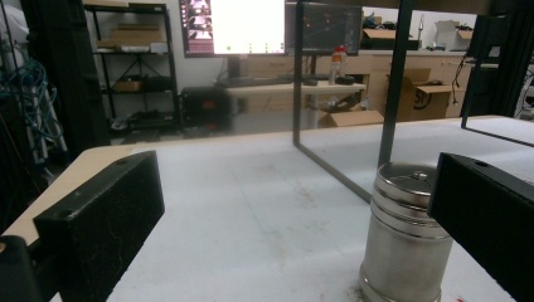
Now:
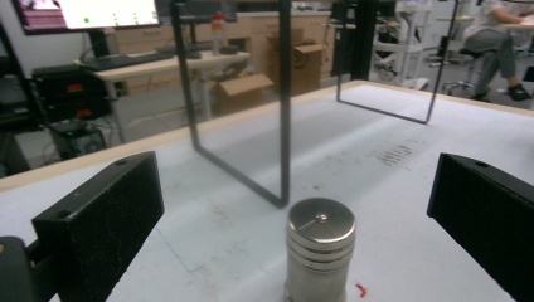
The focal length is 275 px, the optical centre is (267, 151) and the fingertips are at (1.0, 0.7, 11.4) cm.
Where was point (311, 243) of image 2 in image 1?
[403, 193]
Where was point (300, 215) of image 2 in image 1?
[393, 170]
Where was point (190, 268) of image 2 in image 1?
[265, 230]
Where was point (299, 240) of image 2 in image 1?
[387, 191]
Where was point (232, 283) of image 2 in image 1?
[302, 253]
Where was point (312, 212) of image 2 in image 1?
[410, 170]
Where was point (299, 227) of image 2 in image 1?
[389, 177]
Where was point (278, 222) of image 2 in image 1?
[365, 214]
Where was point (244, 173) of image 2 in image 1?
[338, 169]
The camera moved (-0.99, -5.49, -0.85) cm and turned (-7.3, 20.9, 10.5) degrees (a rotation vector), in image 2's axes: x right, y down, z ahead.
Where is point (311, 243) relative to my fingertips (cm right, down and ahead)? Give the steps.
Match in image 1: (403, 193)
Lens distortion: small
Without the rotation = (403, 193) rotated by (7.3, -20.9, -10.5) degrees = (295, 141)
Shift in y = 141 - 243 = -102 px
Pixels from centre = 141 - 151 = -10 px
Depth = (focal length × move down - pixels from centre × move ahead) / shift = (275 × (-5.49) - (-10) × (-0.85)) / (-102) = (-1509.75 - 8.5) / (-102) = -1518.25 / (-102) = 14.9 cm
Right of the camera = (x - centre x) × depth / focal length = (311 - 267) × 14.9 / 275 = 2.4 cm
Down from the camera = (y - centre y) × depth / focal length = (243 - 151) × 14.9 / 275 = 5.0 cm
From the fingertips = (right, down, depth) - fingertips = (2.4, 5.0, 14.9) - (1.0, 0.7, 11.4) = (1.4, 4.3, 3.5) cm
Between the fingers? no
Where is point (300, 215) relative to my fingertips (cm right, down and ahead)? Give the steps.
Match in image 1: (393, 170)
Lens distortion: small
Without the rotation = (393, 170) rotated by (7.3, -20.9, -10.5) degrees = (284, 122)
Shift in y = 122 - 215 = -93 px
Pixels from centre = 122 - 151 = -29 px
Depth = (focal length × move down - pixels from centre × move ahead) / shift = (275 × (-5.49) - (-29) × (-0.85)) / (-93) = (-1509.75 - 24.65) / (-93) = -1534.4 / (-93) = 16.5 cm
Right of the camera = (x - centre x) × depth / focal length = (300 - 267) × 16.5 / 275 = 2.0 cm
Down from the camera = (y - centre y) × depth / focal length = (215 - 151) × 16.5 / 275 = 3.8 cm
From the fingertips = (right, down, depth) - fingertips = (2.0, 3.8, 16.5) - (1.0, 0.7, 11.4) = (1.0, 3.1, 5.1) cm
Between the fingers? no
